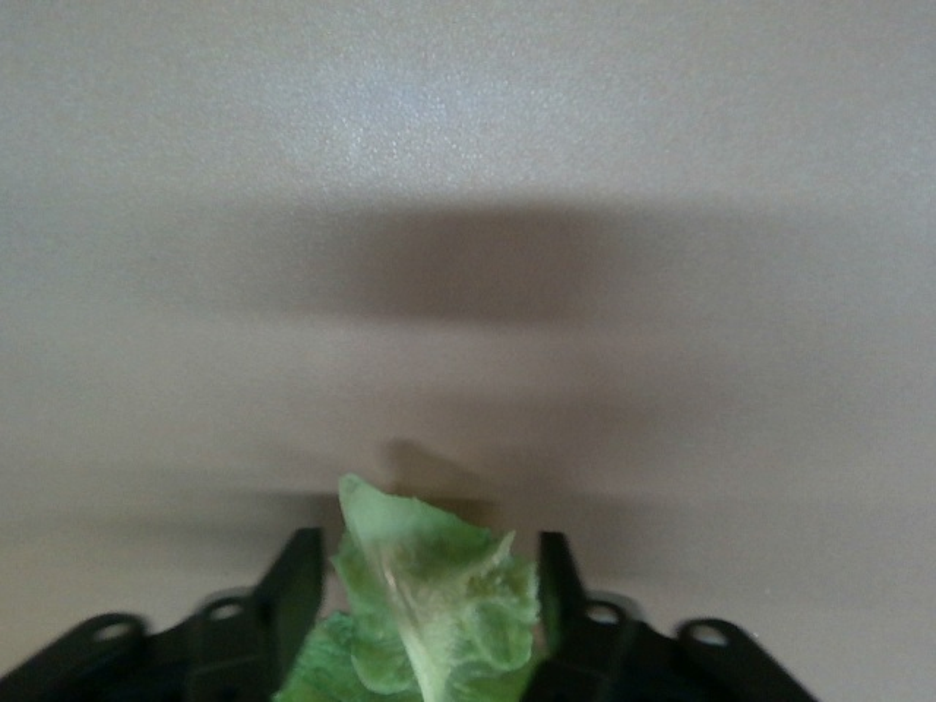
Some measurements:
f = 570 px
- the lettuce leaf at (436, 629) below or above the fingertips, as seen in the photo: Below.
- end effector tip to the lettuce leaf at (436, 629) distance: 0.020 metres.
